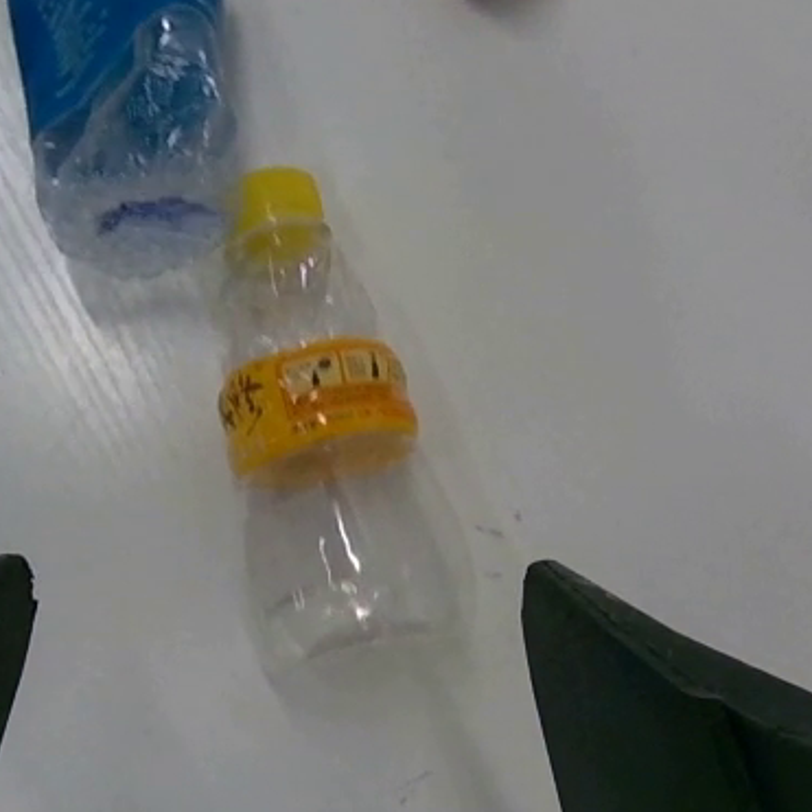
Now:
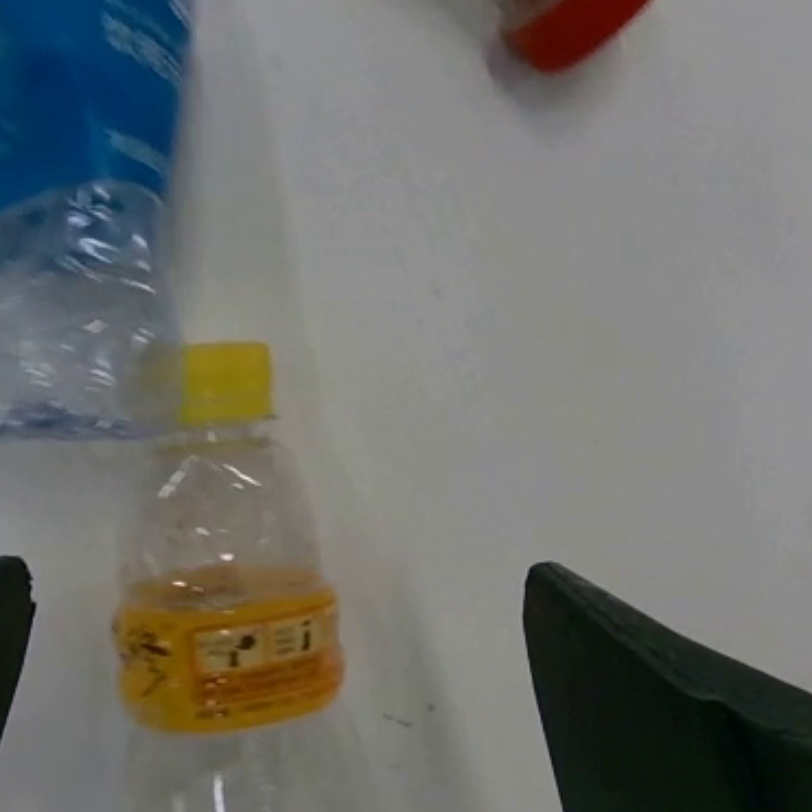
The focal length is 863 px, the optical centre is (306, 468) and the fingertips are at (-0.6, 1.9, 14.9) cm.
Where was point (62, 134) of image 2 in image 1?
out of view
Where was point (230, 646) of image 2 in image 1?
[311, 367]
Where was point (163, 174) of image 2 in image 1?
[213, 13]
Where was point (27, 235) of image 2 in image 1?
[124, 73]
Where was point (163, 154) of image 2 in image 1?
[211, 2]
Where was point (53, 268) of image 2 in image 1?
[143, 83]
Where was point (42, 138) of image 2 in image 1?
[125, 1]
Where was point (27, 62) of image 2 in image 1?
out of view
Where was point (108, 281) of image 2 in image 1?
[184, 77]
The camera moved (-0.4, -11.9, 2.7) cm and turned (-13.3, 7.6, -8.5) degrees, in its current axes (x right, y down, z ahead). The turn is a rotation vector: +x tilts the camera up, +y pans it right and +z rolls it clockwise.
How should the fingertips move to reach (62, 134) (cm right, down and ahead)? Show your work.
In image 1: out of view, so can't triangulate
Depth by eye ≈ 15.7 cm
Right of the camera = (x - centre x) * depth / focal length = (62 - 306) * 15.7 / 863 = -4.4 cm
Down from the camera = (y - centre y) * depth / focal length = (134 - 468) * 15.7 / 863 = -6.1 cm
Offset = (right, down, depth) - fingertips = (-4.4, -6.1, 15.7) - (-0.6, 1.9, 14.9) = (-3.8, -8.0, 0.8) cm
Would the fingertips close on that exact spot? no
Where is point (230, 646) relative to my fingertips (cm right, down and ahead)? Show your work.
In image 1: (311, 367)
Lens distortion: small
With the camera's turn undone = (311, 367) rotated by (13.3, -7.6, 8.5) degrees = (224, 146)
Shift in y = 146 - 646 = -500 px
Pixels from centre = 146 - 468 = -322 px
Depth = (focal length * move down - pixels from centre * move ahead) / shift = (863 * (-11.9) - (-322) * 2.7) / (-500) = (-10269.7 - (-869.4)) / (-500) = -9400.3 / (-500) = 18.8 cm
Right of the camera = (x - centre x) * depth / focal length = (230 - 306) * 18.8 / 863 = -1.7 cm
Down from the camera = (y - centre y) * depth / focal length = (646 - 468) * 18.8 / 863 = 3.9 cm
Offset = (right, down, depth) - fingertips = (-1.7, 3.9, 18.8) - (-0.6, 1.9, 14.9) = (-1.1, 2.0, 3.9) cm
Would the fingertips close on that exact spot? no
